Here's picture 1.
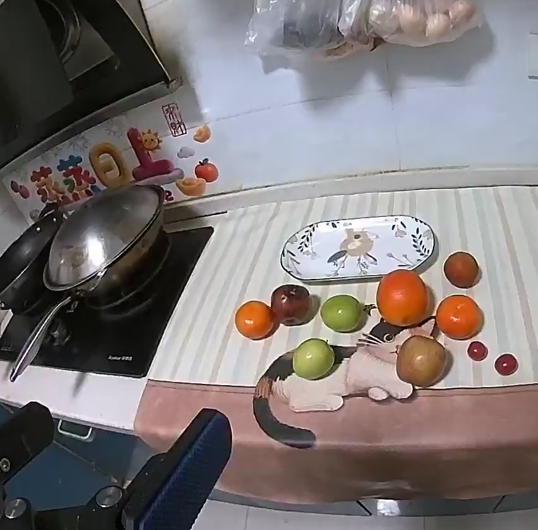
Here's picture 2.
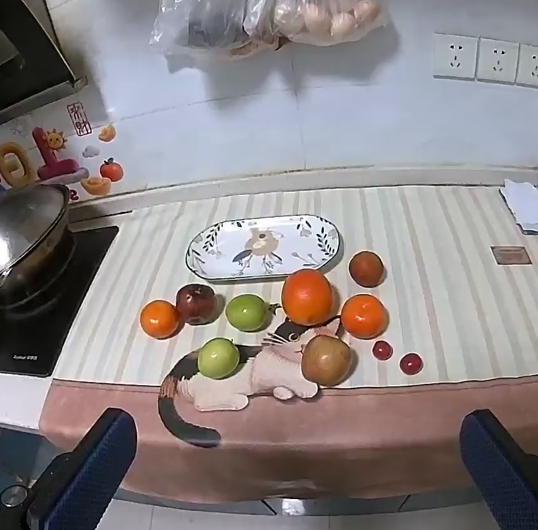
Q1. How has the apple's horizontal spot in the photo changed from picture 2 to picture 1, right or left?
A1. right

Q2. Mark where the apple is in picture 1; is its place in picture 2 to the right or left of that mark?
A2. left

